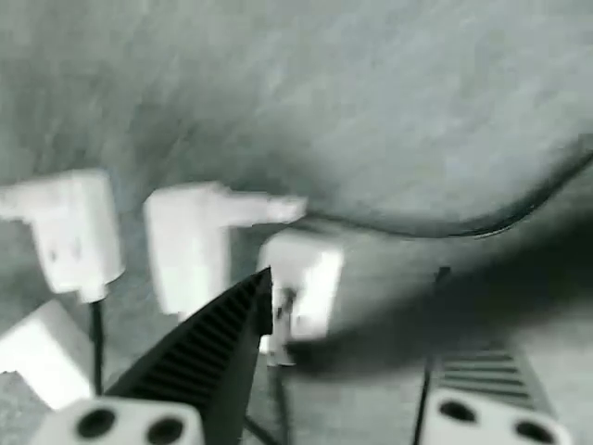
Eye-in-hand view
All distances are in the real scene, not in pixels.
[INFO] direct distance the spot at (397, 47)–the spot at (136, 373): 5.5 inches
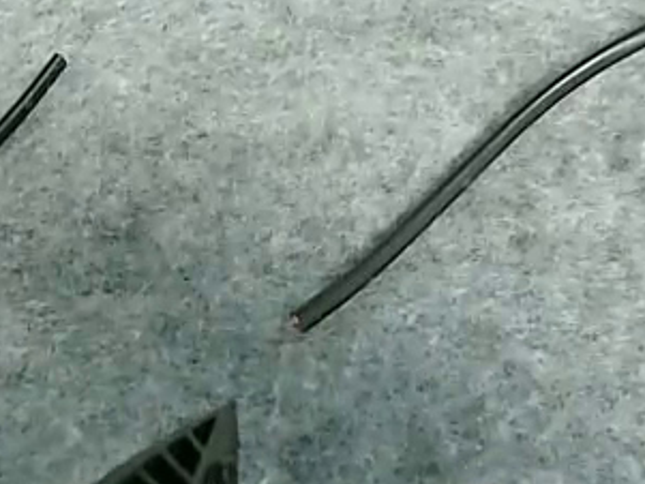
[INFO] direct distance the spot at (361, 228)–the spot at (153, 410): 2.5 inches
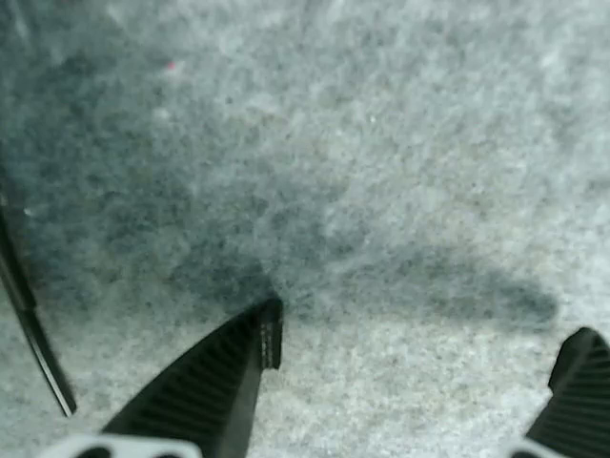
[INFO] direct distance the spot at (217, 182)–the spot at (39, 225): 1.8 inches
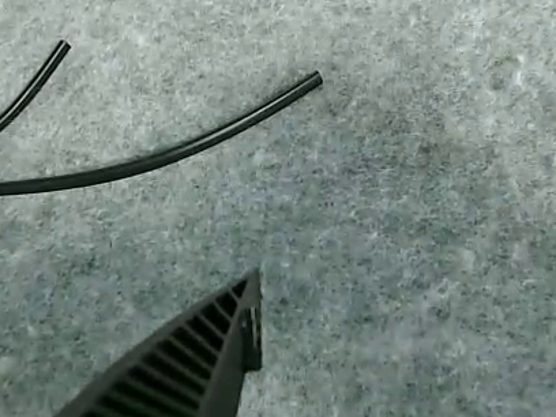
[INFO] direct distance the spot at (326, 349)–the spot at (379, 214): 1.8 inches
